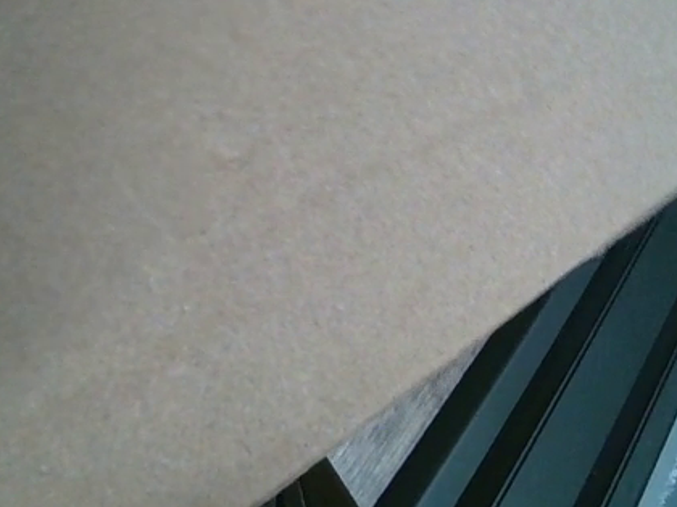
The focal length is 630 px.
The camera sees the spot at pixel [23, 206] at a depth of 65 millimeters.
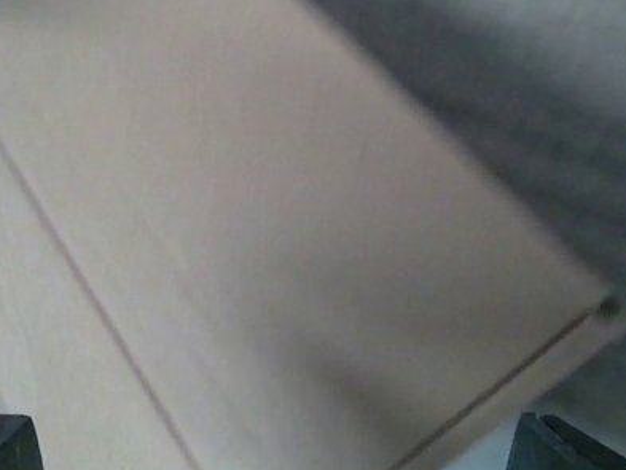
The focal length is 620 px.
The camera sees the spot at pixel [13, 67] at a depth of 175 millimeters.
